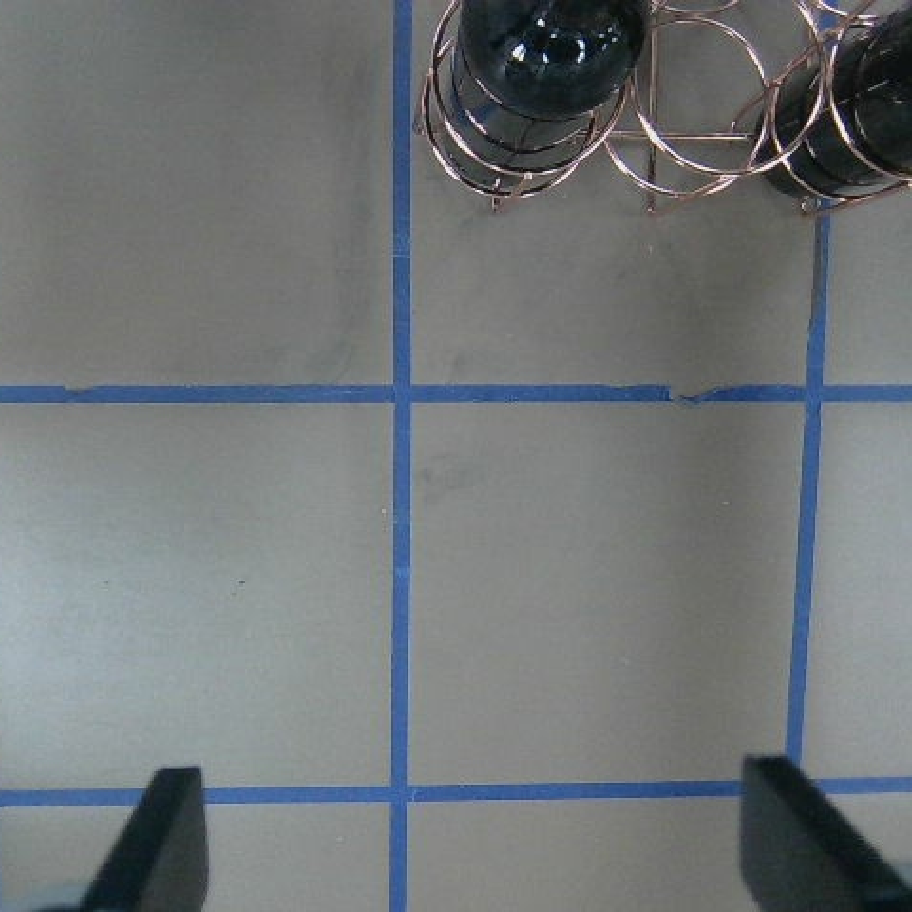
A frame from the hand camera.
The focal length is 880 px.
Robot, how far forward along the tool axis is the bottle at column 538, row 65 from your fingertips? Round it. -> 18 cm
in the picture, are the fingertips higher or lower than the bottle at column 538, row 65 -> lower
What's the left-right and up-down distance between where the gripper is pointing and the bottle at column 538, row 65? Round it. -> 4 cm to the right, then 19 cm up
